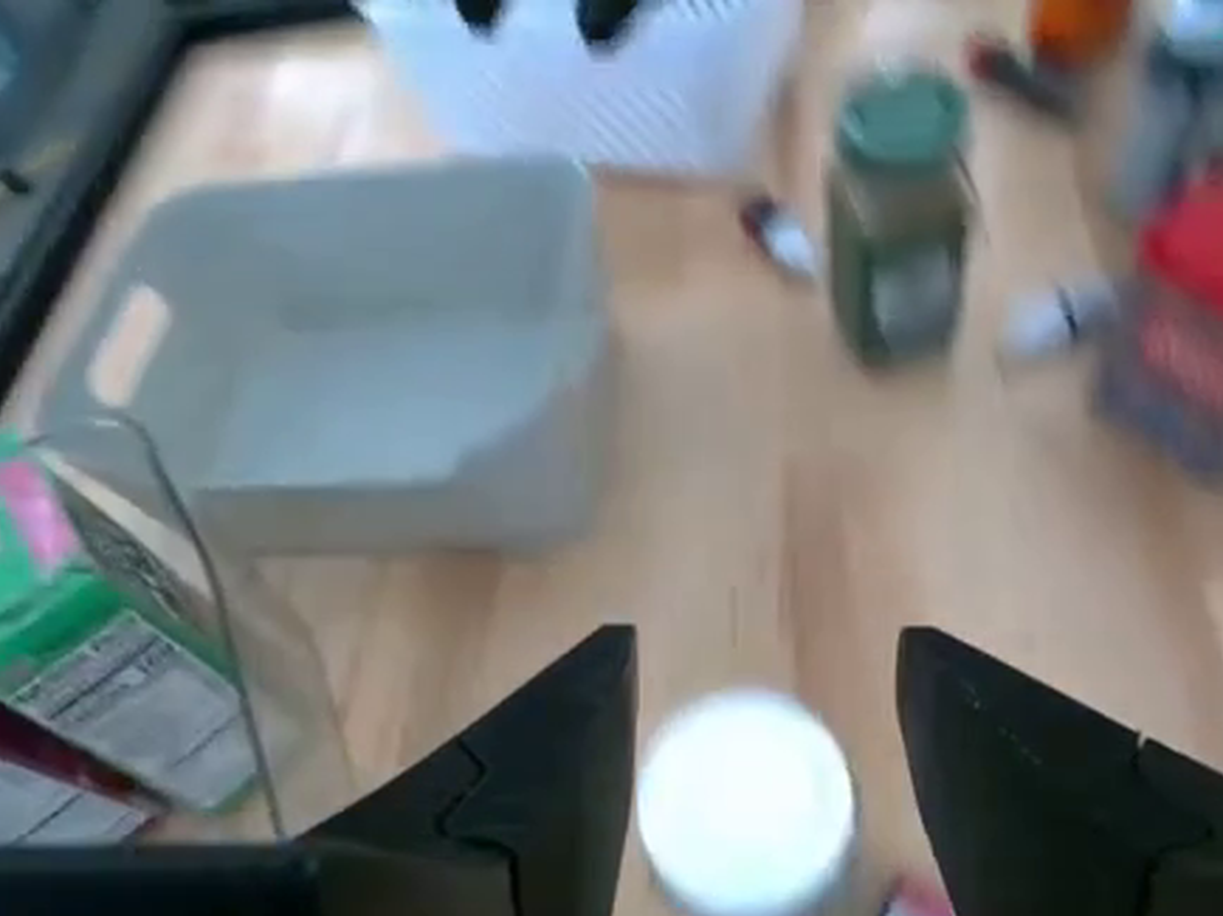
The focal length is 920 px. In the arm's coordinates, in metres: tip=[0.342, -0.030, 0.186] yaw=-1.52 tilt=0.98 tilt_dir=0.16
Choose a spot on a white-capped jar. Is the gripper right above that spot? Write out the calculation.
White-capped jar: at (745, 807)
Spot straight below the gripper: (814, 864)
Offset right in the picture ≈ -0.012 m
Offset up in the picture ≈ 0.012 m
Picture right, in the arm's axes = (cos(yaw), sin(yaw)) = (cos(-1.52), sin(-1.52)) = (0.051, -0.999)
Picture up, in the arm's axes = (-sin(yaw), cos(yaw)) = (0.999, 0.051)
Move = offset right × picture right + offset up × picture up = -0.012 × (0.051, -0.999) + 0.012 × (0.999, 0.051) = (0.011, 0.013) m
New position = tip + move = (0.342, -0.030) + (0.011, 0.013) = (0.353, -0.017) m
Length of the move = √(0.011² + 0.013²) = 0.017 m
Lined up (within 0.02 m)? 0.017 < 0.02, so yes
